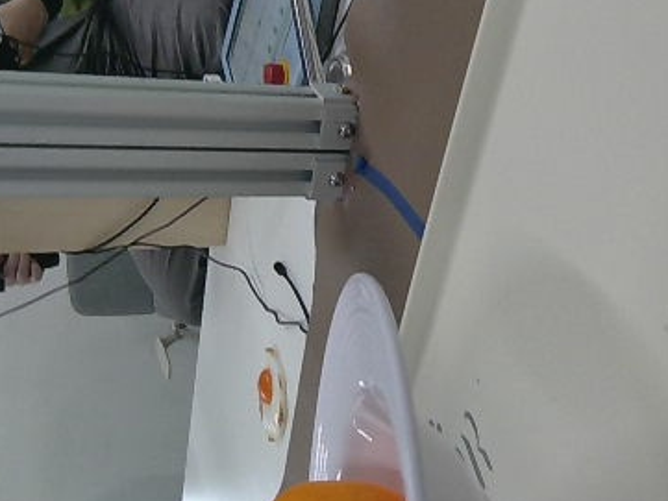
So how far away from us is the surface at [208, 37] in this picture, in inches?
Along the camera's viewing axis, the surface at [208, 37] is 50.7 in out.
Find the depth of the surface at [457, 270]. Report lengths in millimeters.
From the lens, the surface at [457, 270] is about 409 mm away.
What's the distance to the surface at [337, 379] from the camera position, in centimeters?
The depth of the surface at [337, 379] is 31.0 cm.
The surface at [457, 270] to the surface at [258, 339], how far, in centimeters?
The Euclidean distance from the surface at [457, 270] to the surface at [258, 339] measures 73.1 cm.
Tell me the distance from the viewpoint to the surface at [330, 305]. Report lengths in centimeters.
The distance between the lens and the surface at [330, 305] is 56.7 cm.
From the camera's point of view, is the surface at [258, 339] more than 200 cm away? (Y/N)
N
